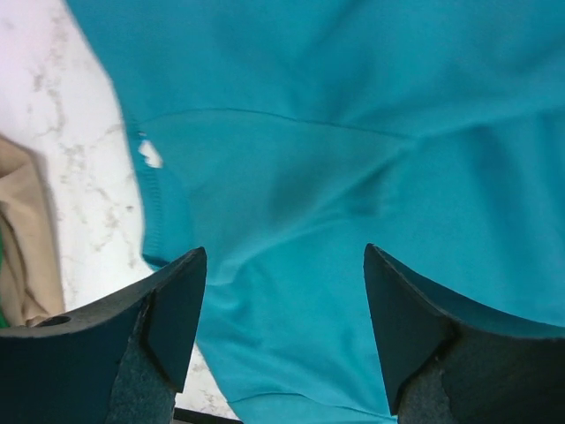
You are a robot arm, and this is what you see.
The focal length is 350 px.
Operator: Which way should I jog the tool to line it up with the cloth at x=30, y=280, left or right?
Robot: left
